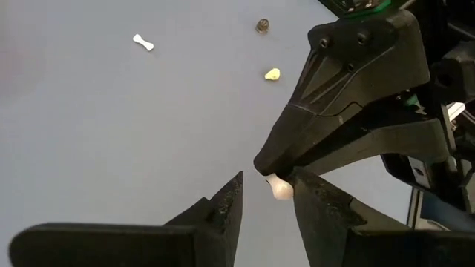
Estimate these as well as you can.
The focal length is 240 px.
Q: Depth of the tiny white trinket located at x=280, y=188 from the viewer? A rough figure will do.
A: It's 11 centimetres away.
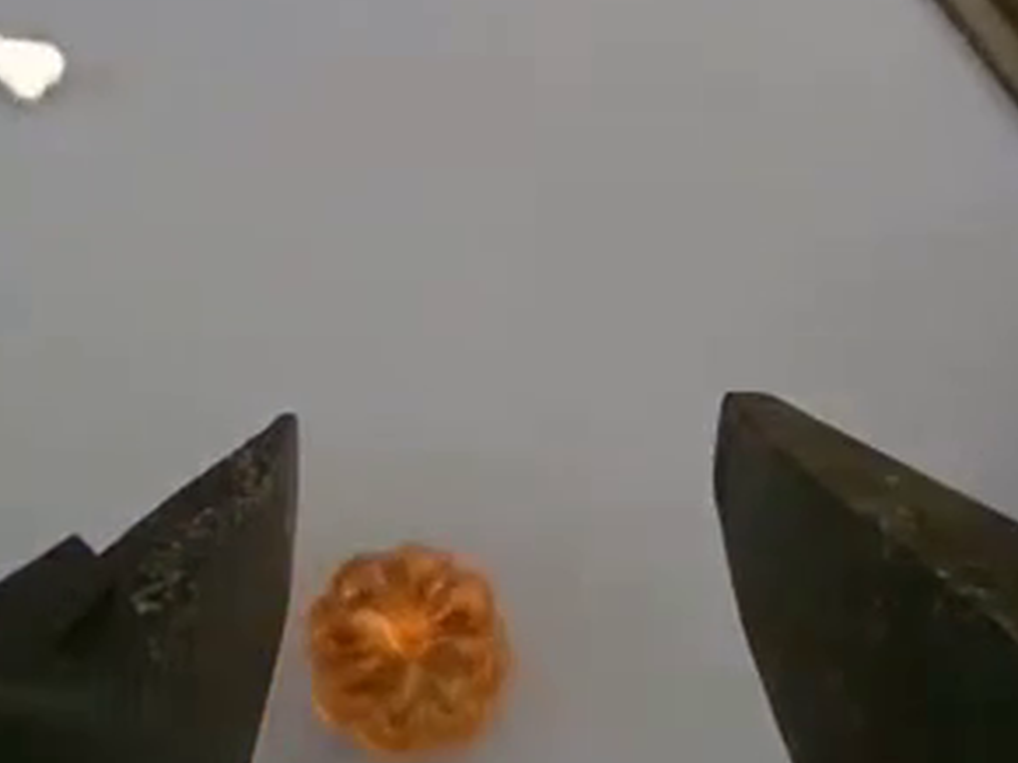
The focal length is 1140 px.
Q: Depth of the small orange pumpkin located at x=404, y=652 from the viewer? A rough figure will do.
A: It's 12 centimetres away.
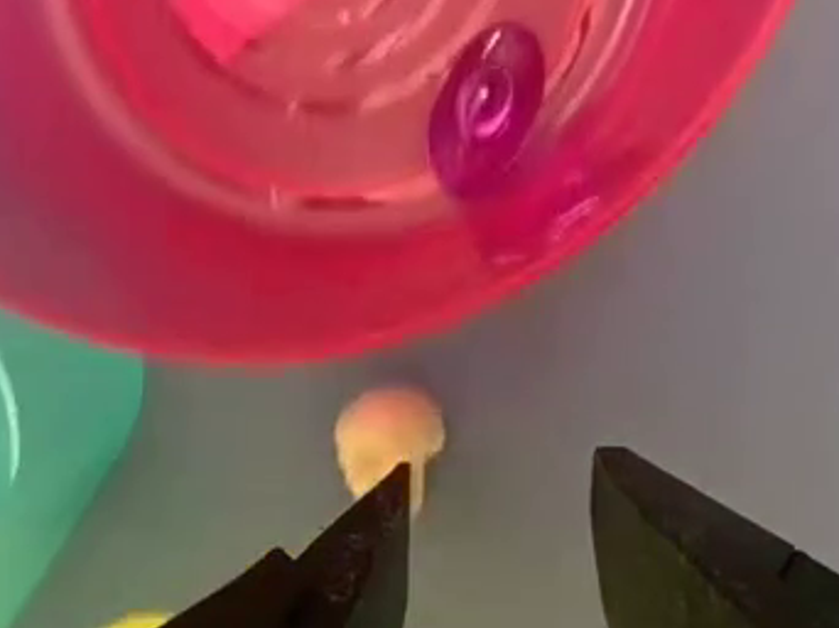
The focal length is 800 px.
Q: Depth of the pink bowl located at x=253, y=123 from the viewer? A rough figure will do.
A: It's 12 centimetres away.
